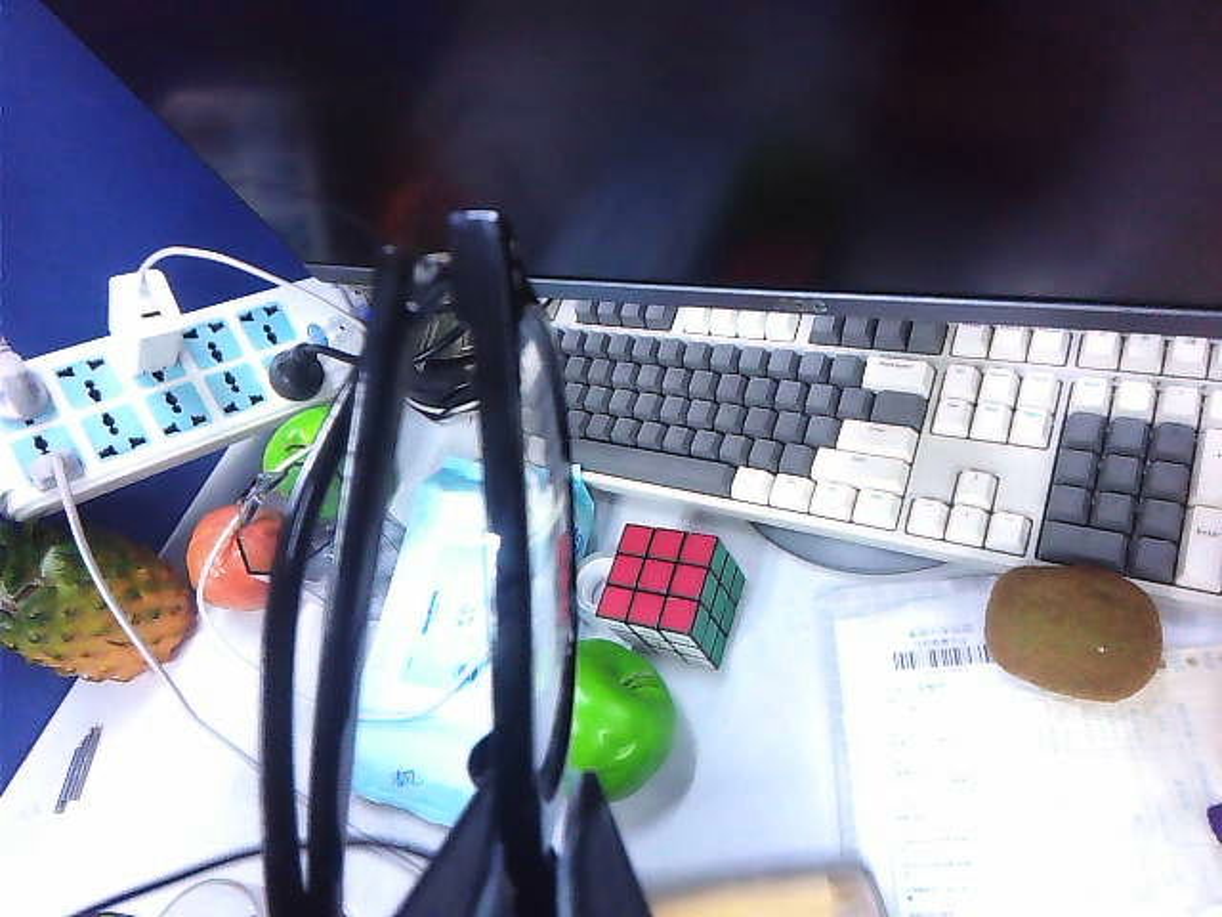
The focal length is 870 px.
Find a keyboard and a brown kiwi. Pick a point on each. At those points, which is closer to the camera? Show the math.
Keyboard: at (898, 430), depth: about 47.1 cm
Brown kiwi: at (1074, 633), depth: about 37.3 cm
Compare the depths: 37.3 < 47.1
Closer to the camera: brown kiwi
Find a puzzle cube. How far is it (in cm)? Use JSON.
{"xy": [669, 595], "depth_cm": 46.2}
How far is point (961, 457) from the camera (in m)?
0.455
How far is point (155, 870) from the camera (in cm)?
57.1
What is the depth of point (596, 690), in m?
0.429
